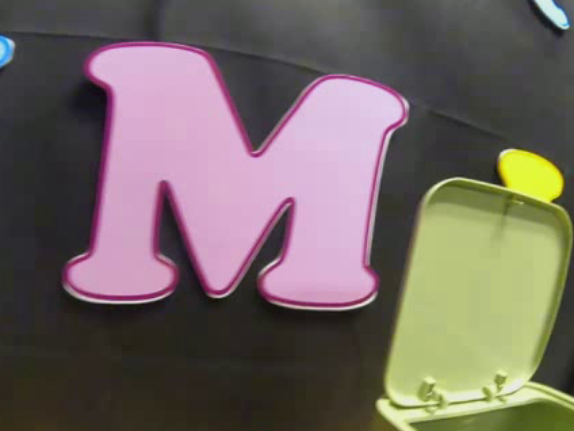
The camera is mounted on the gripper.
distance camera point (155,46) 43.0 cm.
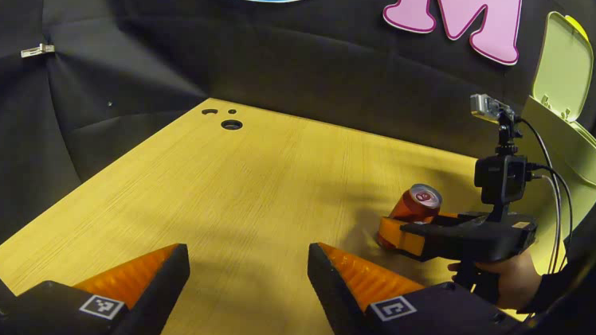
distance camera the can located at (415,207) 31.3 cm.
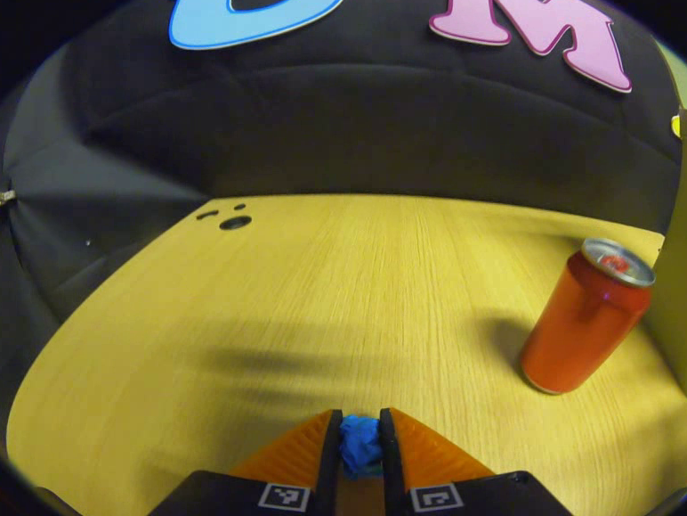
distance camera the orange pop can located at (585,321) 11.2 cm.
